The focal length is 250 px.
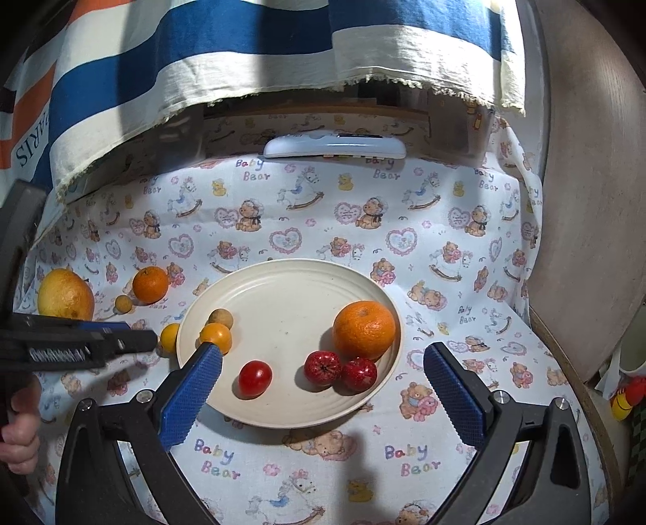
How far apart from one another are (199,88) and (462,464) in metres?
0.345

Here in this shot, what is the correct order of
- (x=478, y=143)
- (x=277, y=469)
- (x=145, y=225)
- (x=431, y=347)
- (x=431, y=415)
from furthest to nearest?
1. (x=145, y=225)
2. (x=478, y=143)
3. (x=431, y=415)
4. (x=277, y=469)
5. (x=431, y=347)

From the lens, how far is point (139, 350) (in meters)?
0.140

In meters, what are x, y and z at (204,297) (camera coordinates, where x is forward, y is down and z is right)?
(0.231, 0.026, -0.120)

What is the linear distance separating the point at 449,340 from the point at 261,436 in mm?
221

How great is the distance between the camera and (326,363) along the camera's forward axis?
0.555 feet

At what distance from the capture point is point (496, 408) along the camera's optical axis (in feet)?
0.180

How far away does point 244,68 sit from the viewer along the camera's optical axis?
0.531 feet

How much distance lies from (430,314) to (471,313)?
6.5 cm

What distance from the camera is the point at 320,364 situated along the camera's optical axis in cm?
16.8

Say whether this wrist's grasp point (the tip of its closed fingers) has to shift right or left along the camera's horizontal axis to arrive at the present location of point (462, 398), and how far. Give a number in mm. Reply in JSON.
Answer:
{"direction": "right", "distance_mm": 46}

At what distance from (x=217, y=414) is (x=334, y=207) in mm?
224

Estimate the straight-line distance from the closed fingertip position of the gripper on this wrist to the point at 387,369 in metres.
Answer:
0.069

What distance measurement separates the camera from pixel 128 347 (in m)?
0.128

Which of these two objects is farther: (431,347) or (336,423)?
(336,423)

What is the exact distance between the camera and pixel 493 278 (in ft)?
0.916

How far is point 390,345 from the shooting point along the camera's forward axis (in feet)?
0.614

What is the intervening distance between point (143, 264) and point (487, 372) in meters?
0.431

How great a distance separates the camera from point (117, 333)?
0.121 metres

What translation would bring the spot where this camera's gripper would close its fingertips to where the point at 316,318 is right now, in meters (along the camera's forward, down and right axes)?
(0.106, 0.008, -0.008)

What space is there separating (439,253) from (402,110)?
236mm

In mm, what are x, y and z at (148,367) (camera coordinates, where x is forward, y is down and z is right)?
(180, 90, -166)

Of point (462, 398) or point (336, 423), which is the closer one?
point (462, 398)

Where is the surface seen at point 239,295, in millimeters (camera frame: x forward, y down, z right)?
(252, 25, -89)

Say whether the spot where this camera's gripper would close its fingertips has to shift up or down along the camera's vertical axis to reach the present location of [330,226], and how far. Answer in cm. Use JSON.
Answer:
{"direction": "up", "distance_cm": 8.7}

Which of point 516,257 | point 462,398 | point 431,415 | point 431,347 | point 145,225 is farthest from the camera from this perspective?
point 516,257

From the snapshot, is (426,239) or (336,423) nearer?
(336,423)
